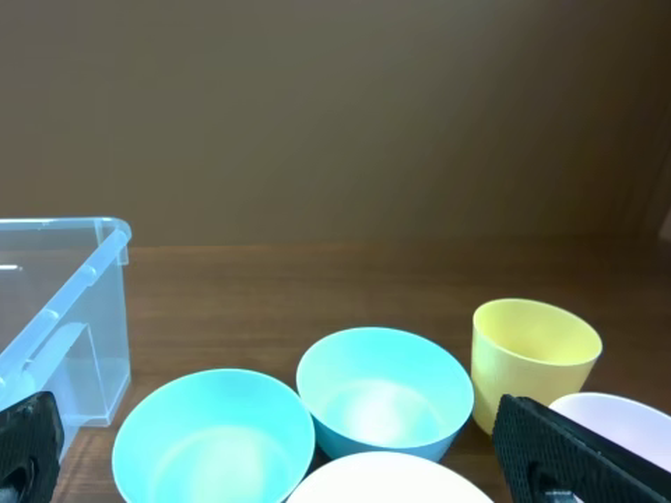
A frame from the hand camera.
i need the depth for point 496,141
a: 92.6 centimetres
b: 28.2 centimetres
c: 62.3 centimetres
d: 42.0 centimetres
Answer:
c
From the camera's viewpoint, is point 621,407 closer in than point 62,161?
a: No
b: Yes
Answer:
b
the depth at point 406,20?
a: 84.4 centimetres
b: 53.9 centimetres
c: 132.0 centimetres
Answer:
b
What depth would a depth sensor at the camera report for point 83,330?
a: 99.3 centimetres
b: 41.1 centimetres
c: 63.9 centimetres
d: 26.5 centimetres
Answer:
d
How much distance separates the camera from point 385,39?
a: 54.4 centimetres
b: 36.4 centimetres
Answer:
a
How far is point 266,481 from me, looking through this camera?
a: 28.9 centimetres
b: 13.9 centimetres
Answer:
a
